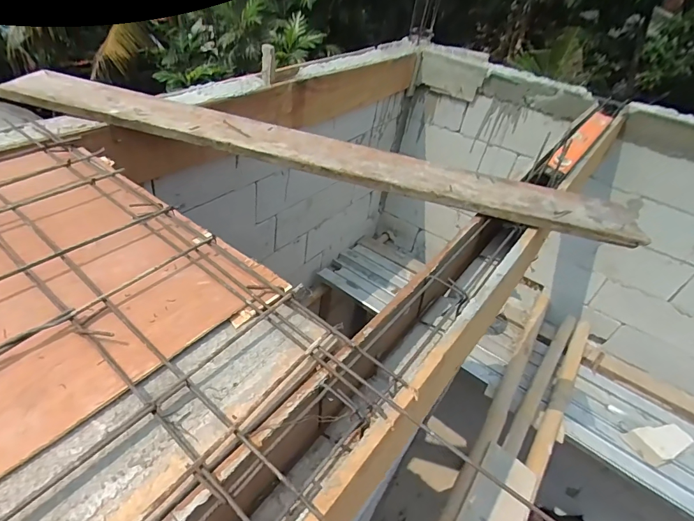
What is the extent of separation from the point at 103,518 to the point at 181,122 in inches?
33.88

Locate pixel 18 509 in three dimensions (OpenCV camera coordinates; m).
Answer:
(-0.298, 0.226, 0.346)

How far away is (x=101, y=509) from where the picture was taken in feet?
1.22

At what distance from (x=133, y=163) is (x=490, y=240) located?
0.94 m

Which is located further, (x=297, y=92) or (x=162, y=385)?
(x=297, y=92)

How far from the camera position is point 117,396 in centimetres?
45.3

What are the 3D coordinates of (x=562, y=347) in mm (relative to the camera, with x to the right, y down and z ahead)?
(1105, 451, 2249)

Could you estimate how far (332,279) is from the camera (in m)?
2.37

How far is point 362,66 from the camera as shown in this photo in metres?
1.86

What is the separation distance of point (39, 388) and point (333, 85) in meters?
1.60

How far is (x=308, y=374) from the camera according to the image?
1.766 feet

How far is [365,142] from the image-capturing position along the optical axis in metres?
2.21

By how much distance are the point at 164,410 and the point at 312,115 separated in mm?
1403

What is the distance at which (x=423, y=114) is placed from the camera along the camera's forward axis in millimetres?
2460

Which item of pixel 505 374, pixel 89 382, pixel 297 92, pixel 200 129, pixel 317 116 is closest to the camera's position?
pixel 89 382

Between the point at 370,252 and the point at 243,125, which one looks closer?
the point at 243,125

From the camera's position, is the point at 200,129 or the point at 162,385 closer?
the point at 162,385

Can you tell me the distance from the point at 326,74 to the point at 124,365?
1501 mm

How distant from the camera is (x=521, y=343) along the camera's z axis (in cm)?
215.5

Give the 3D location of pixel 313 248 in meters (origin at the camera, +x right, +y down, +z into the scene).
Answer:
(-0.192, -0.065, 2.244)

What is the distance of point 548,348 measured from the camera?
7.238 feet

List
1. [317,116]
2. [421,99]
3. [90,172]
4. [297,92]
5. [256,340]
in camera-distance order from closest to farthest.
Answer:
[256,340], [90,172], [297,92], [317,116], [421,99]

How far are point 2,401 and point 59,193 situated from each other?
17.13 inches
